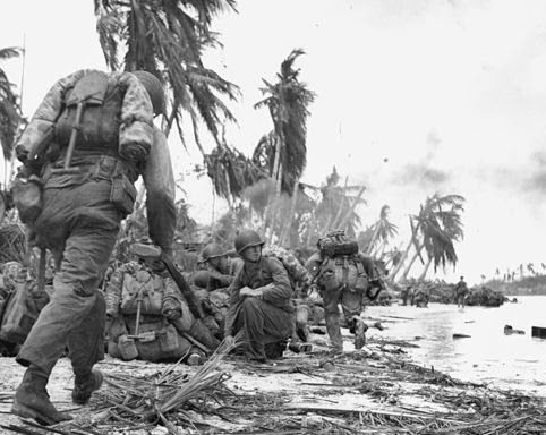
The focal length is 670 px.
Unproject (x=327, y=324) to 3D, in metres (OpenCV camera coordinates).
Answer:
(0.72, 1.40, 8.73)

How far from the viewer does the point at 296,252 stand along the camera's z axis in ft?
73.6

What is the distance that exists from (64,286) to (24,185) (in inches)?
23.6

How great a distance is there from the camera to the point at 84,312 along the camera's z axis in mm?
3255

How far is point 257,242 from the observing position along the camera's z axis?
7.03m

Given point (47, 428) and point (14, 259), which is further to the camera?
point (14, 259)

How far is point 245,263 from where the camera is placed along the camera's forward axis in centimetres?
713

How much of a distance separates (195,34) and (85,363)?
14378 mm

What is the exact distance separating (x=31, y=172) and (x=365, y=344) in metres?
6.41

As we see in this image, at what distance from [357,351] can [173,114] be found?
10.0 metres

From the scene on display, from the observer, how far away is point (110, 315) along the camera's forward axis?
670 cm

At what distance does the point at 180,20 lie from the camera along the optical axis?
54.2ft

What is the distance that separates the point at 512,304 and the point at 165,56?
132 feet

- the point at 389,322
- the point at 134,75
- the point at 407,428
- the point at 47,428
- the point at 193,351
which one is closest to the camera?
the point at 47,428

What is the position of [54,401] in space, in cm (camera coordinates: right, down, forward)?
(-125, 105, 378)

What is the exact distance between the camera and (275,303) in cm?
693

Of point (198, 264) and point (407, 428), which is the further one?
point (198, 264)

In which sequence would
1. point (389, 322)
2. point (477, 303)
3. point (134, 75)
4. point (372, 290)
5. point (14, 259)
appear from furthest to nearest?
1. point (477, 303)
2. point (389, 322)
3. point (14, 259)
4. point (372, 290)
5. point (134, 75)

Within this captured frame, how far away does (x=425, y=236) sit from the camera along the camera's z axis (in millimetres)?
56750

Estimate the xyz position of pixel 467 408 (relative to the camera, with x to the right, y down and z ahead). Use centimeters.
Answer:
(122, 120, 419)

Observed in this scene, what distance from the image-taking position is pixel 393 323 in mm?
16999

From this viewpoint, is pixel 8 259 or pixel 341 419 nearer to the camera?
pixel 341 419

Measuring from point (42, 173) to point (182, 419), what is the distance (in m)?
1.50
